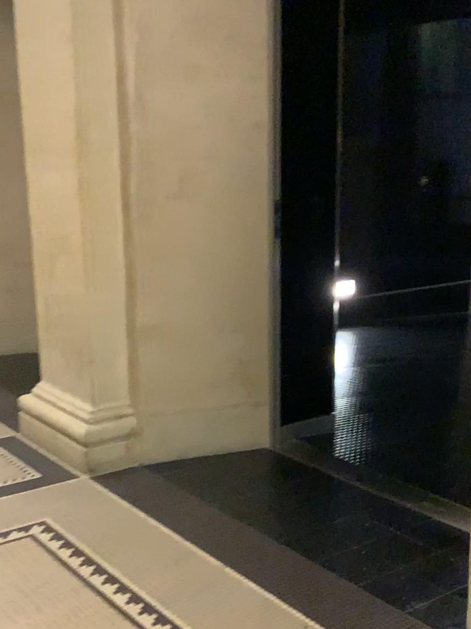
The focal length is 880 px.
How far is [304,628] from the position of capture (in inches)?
96.8

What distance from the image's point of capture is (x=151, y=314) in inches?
146

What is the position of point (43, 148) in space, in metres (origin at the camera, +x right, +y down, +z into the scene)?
(-0.81, -0.70, 3.75)

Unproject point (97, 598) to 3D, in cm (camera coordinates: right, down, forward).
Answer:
(-42, 87, 263)

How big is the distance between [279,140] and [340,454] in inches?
54.3

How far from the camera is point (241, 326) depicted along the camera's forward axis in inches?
153

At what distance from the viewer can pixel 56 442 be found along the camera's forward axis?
395 centimetres

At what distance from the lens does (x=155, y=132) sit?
3.60 meters

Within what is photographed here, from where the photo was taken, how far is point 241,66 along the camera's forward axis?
369 cm

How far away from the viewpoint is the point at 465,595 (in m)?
2.50

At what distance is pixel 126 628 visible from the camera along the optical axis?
247cm

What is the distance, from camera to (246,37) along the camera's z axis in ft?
12.1

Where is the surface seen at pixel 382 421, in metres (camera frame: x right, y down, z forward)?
(0.62, 0.45, 3.64)

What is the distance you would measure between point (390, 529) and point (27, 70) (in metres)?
2.38

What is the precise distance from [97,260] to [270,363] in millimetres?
917
